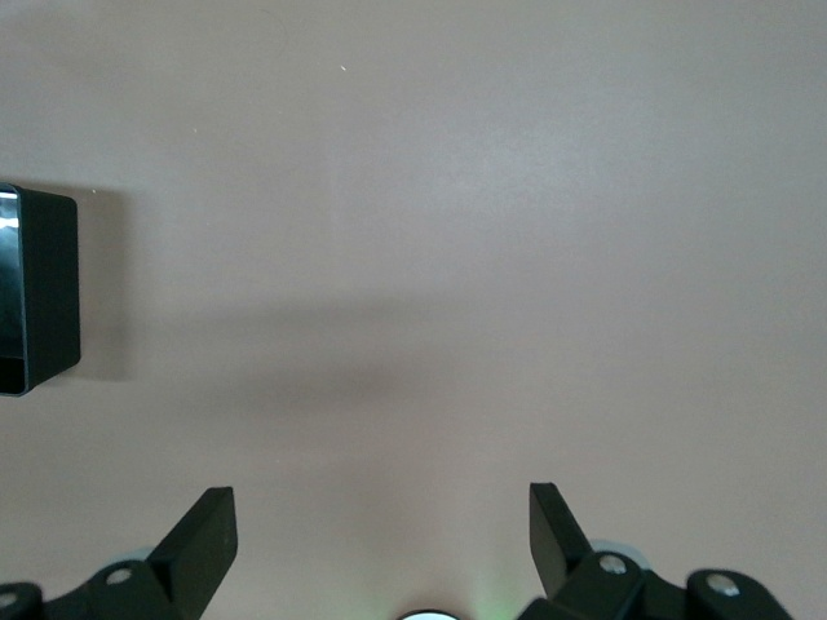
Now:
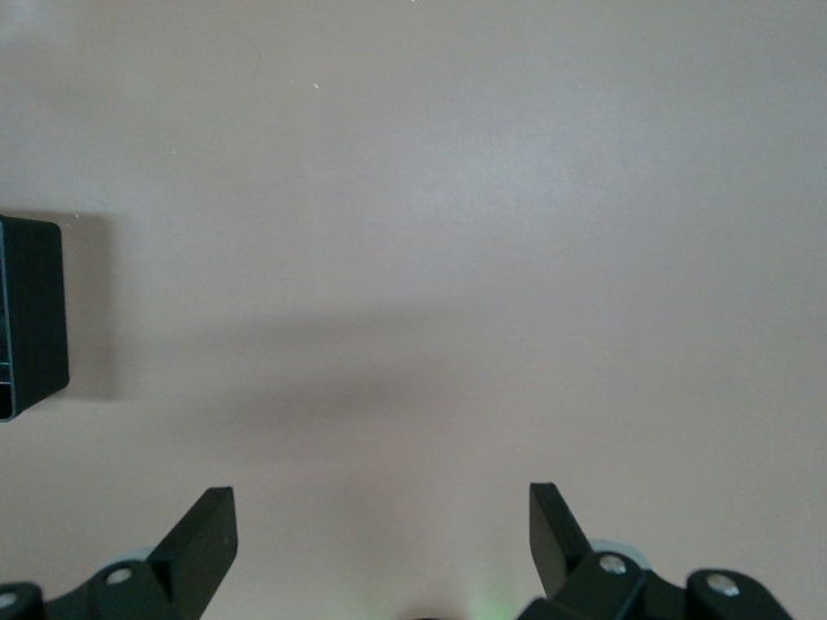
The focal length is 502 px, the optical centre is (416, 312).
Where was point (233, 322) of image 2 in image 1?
[247, 305]
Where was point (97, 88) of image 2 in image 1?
[119, 62]
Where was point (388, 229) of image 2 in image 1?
[409, 218]
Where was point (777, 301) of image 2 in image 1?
[800, 307]
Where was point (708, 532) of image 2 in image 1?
[718, 537]
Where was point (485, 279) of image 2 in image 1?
[505, 273]
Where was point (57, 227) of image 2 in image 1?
[74, 202]
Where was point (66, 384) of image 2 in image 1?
[77, 361]
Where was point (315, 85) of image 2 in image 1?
[342, 68]
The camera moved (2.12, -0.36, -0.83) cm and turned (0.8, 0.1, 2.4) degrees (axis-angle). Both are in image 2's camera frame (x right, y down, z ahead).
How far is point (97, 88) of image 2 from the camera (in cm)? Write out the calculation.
Match in image 1: (119, 62)
Lens distortion: small
With the camera's turn undone = (119, 62) rotated by (-0.8, -0.1, -2.4) degrees = (110, 83)
Disparity in x = 110 − 97 = 13 px
Pixels from centre = 110 − 416 = -306 px
Depth = (focal length × move right − pixels from centre × move ahead) ÷ disparity = (502 × 2.12 − (-306) × (-0.83)) ÷ 13 = (1064.24 − 253.98) ÷ 13 = 810.26 ÷ 13 = 62.3 cm
